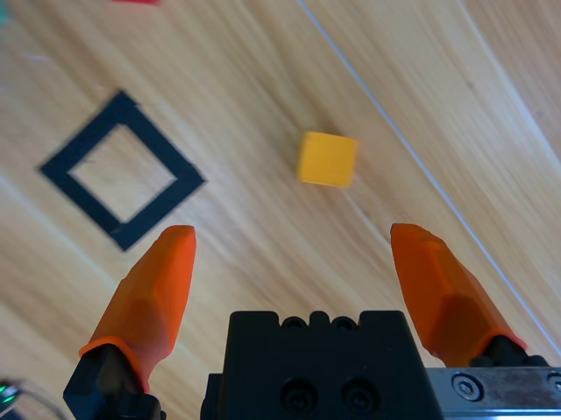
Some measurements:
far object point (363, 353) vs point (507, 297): point (507, 297)
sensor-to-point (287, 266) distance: 32.3 cm
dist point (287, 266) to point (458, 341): 22.5 cm
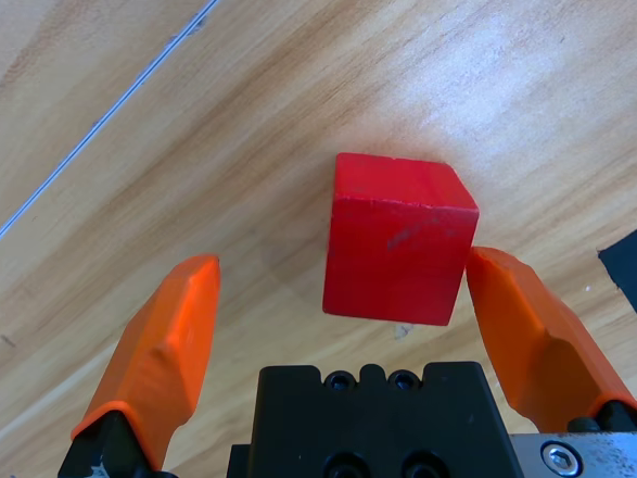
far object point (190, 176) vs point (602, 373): point (190, 176)
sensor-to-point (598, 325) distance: 17.8 cm
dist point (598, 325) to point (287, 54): 16.4 cm
